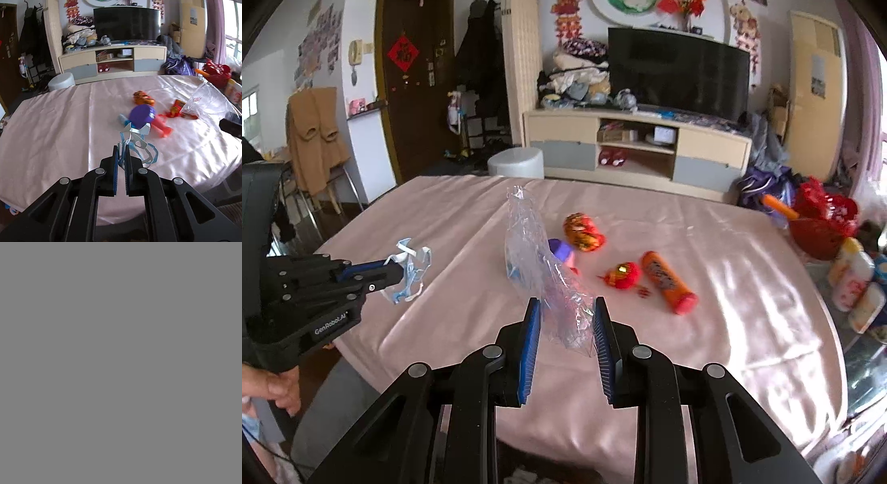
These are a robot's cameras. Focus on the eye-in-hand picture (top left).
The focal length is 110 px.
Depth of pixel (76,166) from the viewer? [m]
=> 0.216 m
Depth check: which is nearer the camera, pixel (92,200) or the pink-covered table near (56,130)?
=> pixel (92,200)
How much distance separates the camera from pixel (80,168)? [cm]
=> 21.2 cm
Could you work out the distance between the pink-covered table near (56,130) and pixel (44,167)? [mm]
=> 121 mm
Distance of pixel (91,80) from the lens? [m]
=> 1.480 m
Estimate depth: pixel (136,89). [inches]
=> 17.4 in
